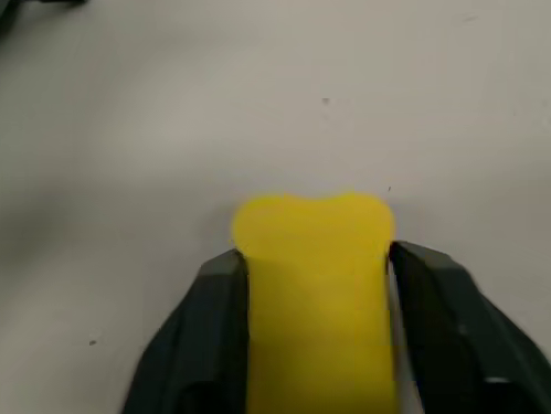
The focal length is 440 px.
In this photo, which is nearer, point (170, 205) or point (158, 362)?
point (158, 362)

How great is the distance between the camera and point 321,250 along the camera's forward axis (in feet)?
0.311

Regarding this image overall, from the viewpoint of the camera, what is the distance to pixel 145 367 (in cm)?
6.4

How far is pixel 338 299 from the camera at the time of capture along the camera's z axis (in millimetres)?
88

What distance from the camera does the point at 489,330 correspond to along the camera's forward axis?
0.215ft

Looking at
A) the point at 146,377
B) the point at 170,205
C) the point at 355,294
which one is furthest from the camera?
the point at 170,205

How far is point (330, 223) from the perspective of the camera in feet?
0.324

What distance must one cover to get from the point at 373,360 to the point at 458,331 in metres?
0.021

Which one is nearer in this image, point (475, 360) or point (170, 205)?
point (475, 360)

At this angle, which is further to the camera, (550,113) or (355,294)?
(550,113)

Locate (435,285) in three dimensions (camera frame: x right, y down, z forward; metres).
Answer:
(0.028, 0.014, 0.075)

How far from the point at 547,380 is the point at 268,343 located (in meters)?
0.049

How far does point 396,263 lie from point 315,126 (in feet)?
0.177

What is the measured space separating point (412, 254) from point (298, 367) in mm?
32

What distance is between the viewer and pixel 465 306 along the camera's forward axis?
6.9cm

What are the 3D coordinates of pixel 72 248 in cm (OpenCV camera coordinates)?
(-5.3, 1.1, 11.3)

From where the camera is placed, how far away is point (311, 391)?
3.21 inches

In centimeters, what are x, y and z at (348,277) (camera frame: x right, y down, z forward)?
(1.5, 1.5, 9.0)

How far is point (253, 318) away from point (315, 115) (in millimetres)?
69

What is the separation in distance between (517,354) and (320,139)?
0.265 ft

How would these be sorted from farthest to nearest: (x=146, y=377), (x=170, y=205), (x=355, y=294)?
(x=170, y=205), (x=355, y=294), (x=146, y=377)

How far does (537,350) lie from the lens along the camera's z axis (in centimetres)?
6.5

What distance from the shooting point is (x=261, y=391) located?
0.274ft
